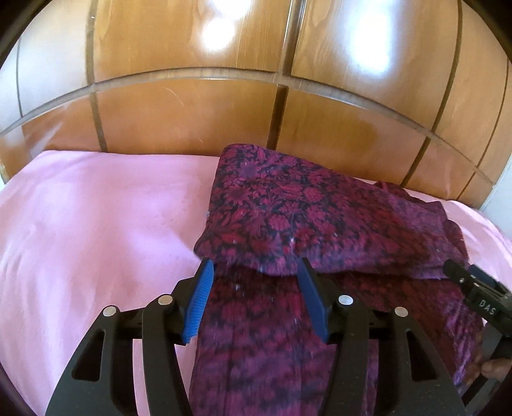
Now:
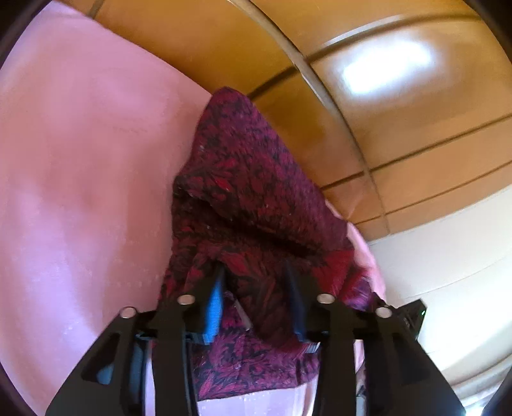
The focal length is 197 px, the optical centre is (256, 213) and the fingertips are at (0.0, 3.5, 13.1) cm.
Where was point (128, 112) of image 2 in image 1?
[155, 210]
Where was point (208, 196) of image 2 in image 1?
[219, 256]
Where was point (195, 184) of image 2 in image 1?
[204, 249]
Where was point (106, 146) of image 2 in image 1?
[143, 242]
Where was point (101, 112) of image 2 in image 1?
[134, 219]
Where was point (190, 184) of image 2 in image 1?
[201, 251]
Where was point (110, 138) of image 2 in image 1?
[144, 236]
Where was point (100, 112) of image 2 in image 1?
[134, 220]
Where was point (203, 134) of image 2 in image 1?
[211, 200]
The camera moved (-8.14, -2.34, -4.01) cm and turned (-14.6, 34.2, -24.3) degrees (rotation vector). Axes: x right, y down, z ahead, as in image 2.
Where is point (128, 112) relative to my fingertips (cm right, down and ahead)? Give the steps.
Same point in image 1: (155, 210)
Lens distortion: large, but it mostly cancels out here
With the camera's turn undone = (155, 210) rotated by (14.6, -34.2, 24.3) degrees = (-87, 5)
Disparity in x = -87 − 128 = -215 px
Pixels from centre = -87 − 256 = -343 px
Depth = (focal length × move right − pixels from centre × move ahead) ÷ disparity = (197 × (-8.14) − (-343) × (-4.01)) ÷ (-215) = (-1603.58 − 1375.43) ÷ (-215) = -2979.01 ÷ (-215) = 13.9 cm
Right of the camera ≈ -12.1 cm
Down from the camera ≈ -9.6 cm
Offset = (right, down, depth) − fingertips = (-12.1, -9.6, 13.9) − (0.0, 3.5, 13.1) = (-12.1, -13.1, 0.8) cm
Is that point where the fingertips would close? no
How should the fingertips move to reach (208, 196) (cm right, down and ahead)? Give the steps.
Same point in image 1: (219, 256)
Lens distortion: small
With the camera's turn undone = (219, 256) rotated by (14.6, -34.2, 24.3) degrees = (55, 153)
Disparity in x = 55 − 208 = -153 px
Pixels from centre = 55 − 256 = -201 px
Depth = (focal length × move right − pixels from centre × move ahead) ÷ disparity = (197 × (-8.14) − (-201) × (-4.01)) ÷ (-153) = (-1603.58 − 806.01) ÷ (-153) = -2409.59 ÷ (-153) = 15.7 cm
Right of the camera = (x − centre x) × depth ÷ focal length = (208 − 256) × 15.7 ÷ 197 = -3.8 cm
Down from the camera = (y − centre y) × depth ÷ focal length = (196 − 213) × 15.7 ÷ 197 = -1.4 cm
Offset = (right, down, depth) − fingertips = (-3.8, -1.4, 15.7) − (0.0, 3.5, 13.1) = (-3.8, -4.9, 2.6) cm
Is that point where the fingertips would close? no
